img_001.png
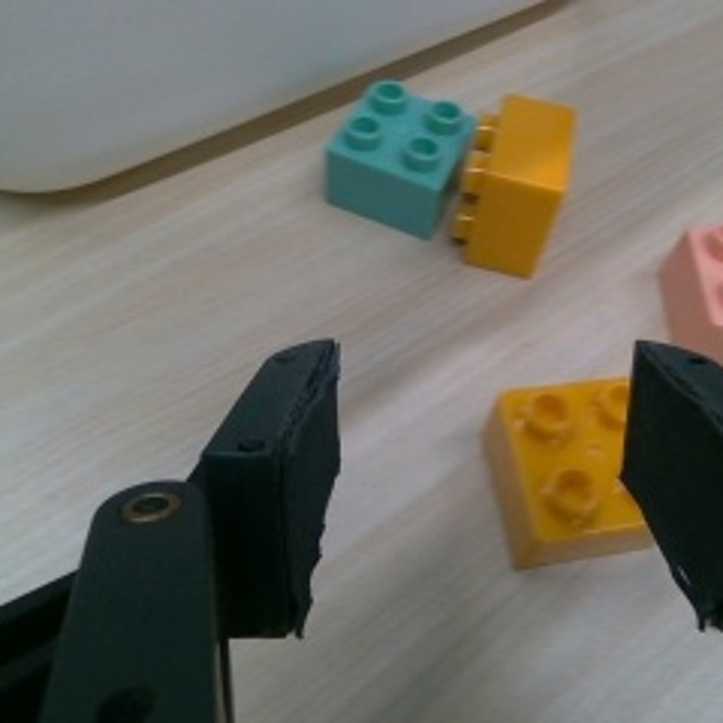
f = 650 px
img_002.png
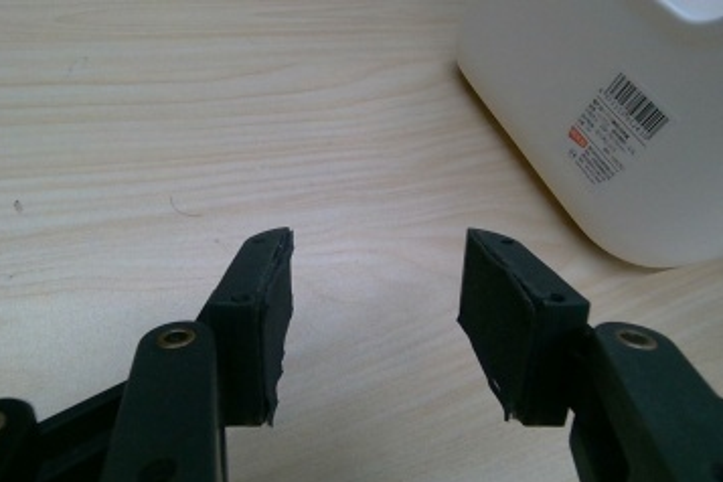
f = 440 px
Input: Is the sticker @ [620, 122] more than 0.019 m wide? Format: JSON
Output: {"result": true}
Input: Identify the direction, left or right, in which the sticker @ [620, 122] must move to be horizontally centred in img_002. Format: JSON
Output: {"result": "left"}
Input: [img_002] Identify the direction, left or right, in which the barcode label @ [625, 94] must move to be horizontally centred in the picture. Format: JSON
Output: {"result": "left"}
